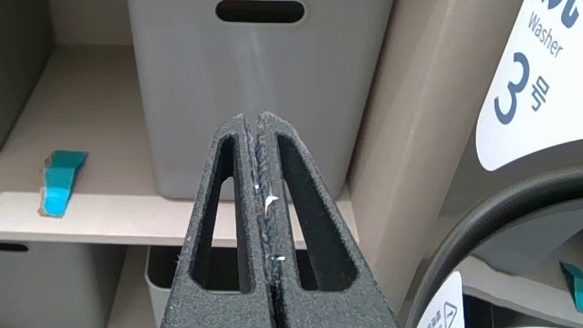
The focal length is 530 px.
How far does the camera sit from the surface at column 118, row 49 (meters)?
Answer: ~0.864 meters
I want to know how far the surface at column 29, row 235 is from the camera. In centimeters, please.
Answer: ~58.3 centimeters
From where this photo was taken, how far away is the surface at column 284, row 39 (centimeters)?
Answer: ~50.4 centimeters
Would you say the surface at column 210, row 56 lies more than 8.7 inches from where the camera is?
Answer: Yes
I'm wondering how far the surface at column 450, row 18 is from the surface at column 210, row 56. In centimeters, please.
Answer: ~21.7 centimeters
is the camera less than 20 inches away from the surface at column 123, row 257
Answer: No
